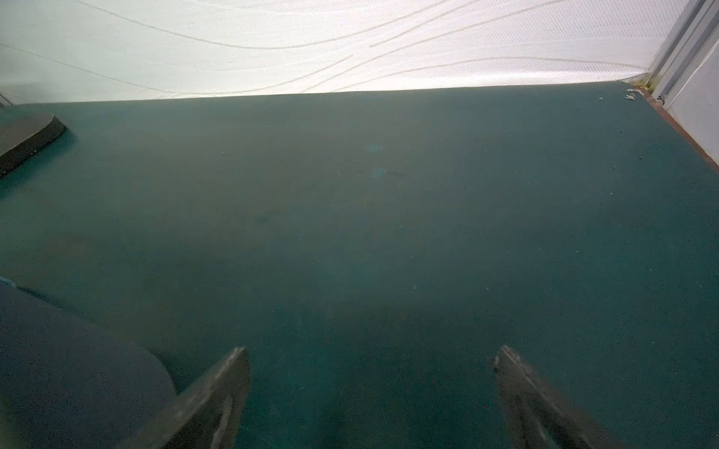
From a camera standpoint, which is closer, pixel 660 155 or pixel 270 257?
pixel 270 257

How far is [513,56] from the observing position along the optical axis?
0.339 metres

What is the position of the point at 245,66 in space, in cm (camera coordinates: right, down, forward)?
(-20.4, -23.5, 41.6)

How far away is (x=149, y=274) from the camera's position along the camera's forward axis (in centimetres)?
23.1

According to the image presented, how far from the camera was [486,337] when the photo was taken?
167 millimetres

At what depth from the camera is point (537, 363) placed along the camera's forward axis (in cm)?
15.5

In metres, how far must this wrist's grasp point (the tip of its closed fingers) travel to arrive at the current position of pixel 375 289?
0.101

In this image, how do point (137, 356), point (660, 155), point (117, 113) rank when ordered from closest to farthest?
point (137, 356) < point (660, 155) < point (117, 113)

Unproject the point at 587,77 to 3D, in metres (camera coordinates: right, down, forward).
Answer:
(0.294, -0.178, 0.340)

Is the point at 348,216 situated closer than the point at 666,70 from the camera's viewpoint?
Yes

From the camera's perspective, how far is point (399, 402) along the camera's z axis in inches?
5.95

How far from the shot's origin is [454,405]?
5.79 inches

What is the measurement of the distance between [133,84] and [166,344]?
51.0 centimetres

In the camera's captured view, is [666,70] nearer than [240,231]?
No

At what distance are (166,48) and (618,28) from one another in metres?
0.644

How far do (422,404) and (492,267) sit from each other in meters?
0.105

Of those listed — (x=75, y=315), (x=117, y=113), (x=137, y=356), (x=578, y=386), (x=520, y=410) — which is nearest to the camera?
(x=520, y=410)

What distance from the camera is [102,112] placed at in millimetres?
468

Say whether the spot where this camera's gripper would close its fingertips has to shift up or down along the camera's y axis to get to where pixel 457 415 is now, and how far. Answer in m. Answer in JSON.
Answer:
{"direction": "down", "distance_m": 0.054}

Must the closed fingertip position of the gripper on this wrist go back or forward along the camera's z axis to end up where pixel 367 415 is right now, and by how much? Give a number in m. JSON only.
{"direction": "forward", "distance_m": 0.053}

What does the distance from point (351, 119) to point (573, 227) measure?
11.04 inches

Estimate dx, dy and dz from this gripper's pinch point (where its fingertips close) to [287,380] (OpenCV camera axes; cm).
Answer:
(-5.4, 4.8, 7.0)

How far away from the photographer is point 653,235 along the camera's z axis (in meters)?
0.196

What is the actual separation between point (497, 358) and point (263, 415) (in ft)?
0.490

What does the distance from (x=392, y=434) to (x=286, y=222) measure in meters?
0.181

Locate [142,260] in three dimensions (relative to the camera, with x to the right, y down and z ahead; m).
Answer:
(-0.218, 0.037, 0.241)

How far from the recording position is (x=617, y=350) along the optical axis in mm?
154
